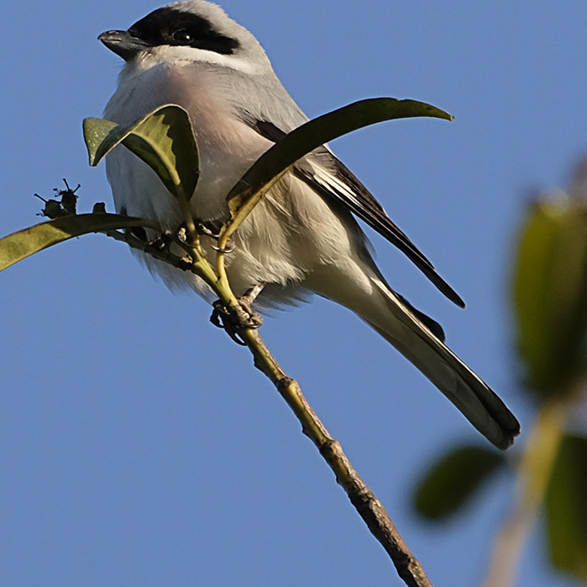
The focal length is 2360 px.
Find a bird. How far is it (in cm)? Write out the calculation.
Location: (291, 210)
Endpoints: (121, 31), (509, 444)
Size in pixels = sqrt((509 - 121)^2 + (444 - 31)^2) = 567 px
Actual size: about 20.9 cm
Distance = focal length * actual size / size in pixels = 2360 * 20.9 / 567 = 87.0 cm
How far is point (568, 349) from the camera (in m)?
0.418
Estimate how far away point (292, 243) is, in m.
0.868
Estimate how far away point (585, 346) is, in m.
0.417
